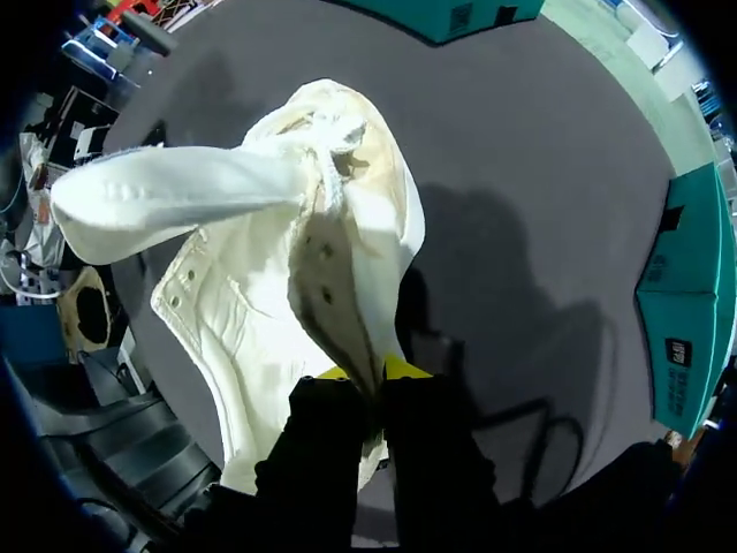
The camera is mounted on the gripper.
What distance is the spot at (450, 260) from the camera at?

7.8 in

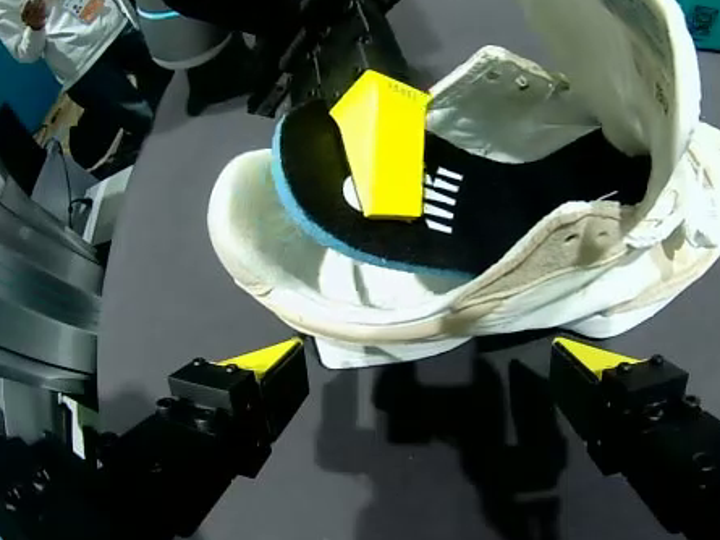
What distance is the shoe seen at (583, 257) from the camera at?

3.3 in

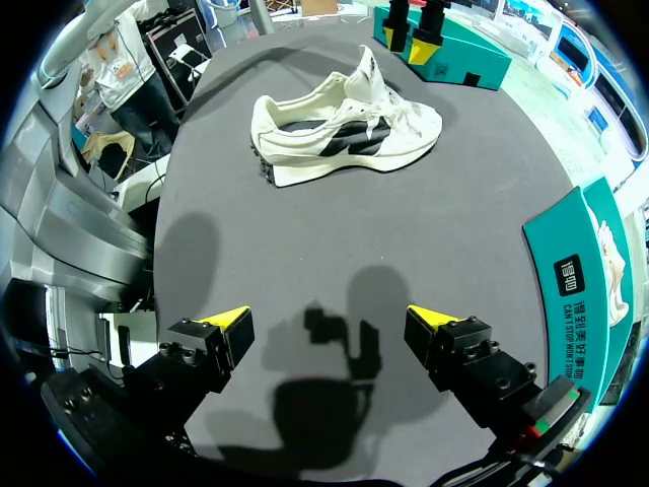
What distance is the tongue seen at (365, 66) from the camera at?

7.7 in

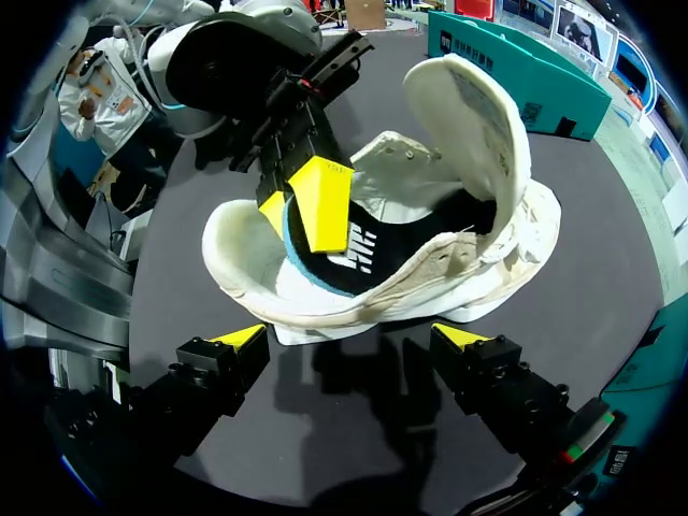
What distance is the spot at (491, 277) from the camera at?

5.0 in

